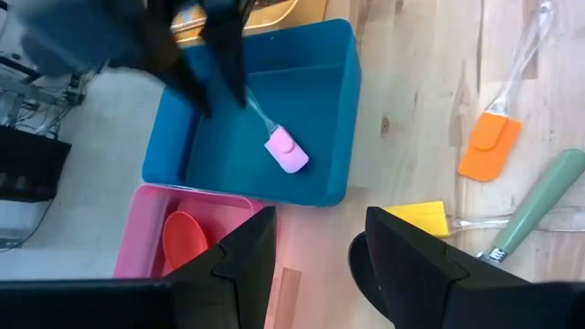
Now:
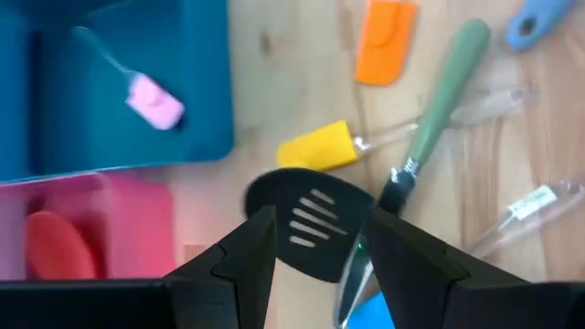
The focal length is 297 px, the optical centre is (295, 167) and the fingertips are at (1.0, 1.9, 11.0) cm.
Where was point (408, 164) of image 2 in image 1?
[494, 252]
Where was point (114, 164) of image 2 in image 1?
[243, 190]
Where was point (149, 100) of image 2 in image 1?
[282, 147]
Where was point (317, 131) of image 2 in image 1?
[417, 204]
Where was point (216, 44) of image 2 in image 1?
[350, 122]
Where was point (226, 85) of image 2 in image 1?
[348, 151]
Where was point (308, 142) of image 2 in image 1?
[408, 211]
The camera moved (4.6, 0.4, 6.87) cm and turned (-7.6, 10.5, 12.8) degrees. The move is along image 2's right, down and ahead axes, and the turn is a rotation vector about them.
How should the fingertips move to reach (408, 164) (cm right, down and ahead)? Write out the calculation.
In image 1: (494, 252)
Lens distortion: small, but there's too little parallax to triangulate reliably
Depth ≈ 19.8 cm
Right of the camera = (x - centre x) × depth / focal length = (408 - 295) × 19.8 / 297 = 7.5 cm
Down from the camera = (y - centre y) × depth / focal length = (164 - 167) × 19.8 / 297 = -0.2 cm
From the fingertips = (right, down, depth) - fingertips = (7.5, -0.2, 19.8) - (1.0, 1.9, 11.0) = (6.5, -2.1, 8.8) cm
Between the fingers? no
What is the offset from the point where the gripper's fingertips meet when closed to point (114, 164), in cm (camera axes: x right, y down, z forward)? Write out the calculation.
In image 1: (243, 190)
Lens distortion: small
Without the rotation = (243, 190) rotated by (7.6, -10.5, -12.8) degrees = (187, 169)
Parallax in x = 187 - 114 = 73 px
Pixels from centre = 187 - 295 = -108 px
Depth = (focal length × move right - pixels from centre × move ahead) / parallax = (297 × 4.6 - (-108) × 6.87) / 73 = (1366.2 - (-741.96)) / 73 = 2108.16 / 73 = 28.9 cm
Right of the camera = (x - centre x) × depth / focal length = (114 - 295) × 28.9 / 297 = -17.6 cm
Down from the camera = (y - centre y) × depth / focal length = (164 - 167) × 28.9 / 297 = -0.3 cm
From the fingertips = (right, down, depth) - fingertips = (-17.6, -0.3, 28.9) - (1.0, 1.9, 11.0) = (-18.6, -2.2, 17.9) cm
Between the fingers? no
